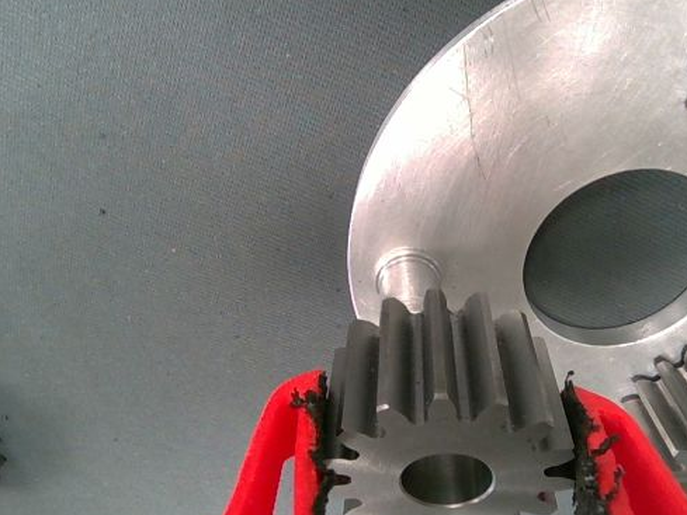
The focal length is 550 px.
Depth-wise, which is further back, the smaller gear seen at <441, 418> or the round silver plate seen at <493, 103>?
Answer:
round silver plate
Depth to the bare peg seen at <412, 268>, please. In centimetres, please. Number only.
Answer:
13.2
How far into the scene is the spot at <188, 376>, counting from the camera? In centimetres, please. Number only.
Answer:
16.9
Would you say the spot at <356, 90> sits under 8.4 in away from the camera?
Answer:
Yes.
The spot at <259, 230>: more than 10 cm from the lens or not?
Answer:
Yes.
